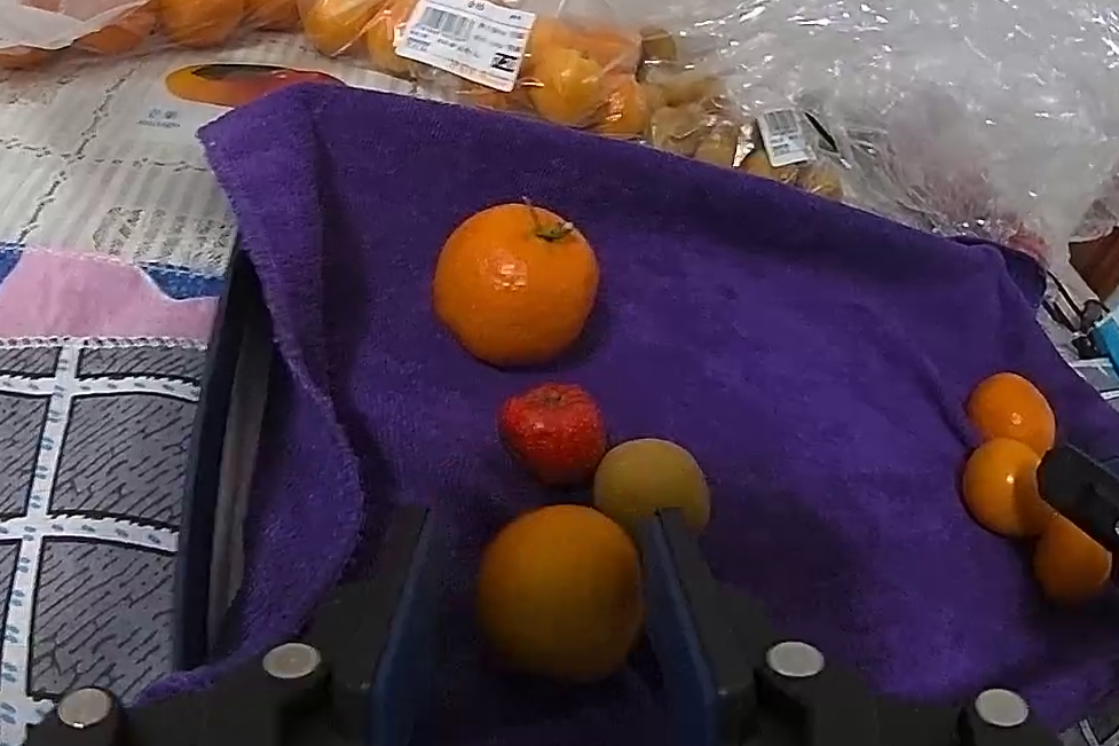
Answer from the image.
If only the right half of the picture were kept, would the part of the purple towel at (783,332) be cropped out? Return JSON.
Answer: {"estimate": "no"}
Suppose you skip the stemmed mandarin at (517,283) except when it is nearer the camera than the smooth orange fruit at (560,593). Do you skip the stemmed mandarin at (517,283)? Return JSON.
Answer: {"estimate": "yes"}
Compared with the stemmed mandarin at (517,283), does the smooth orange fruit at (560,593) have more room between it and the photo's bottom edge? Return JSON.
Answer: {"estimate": "no"}
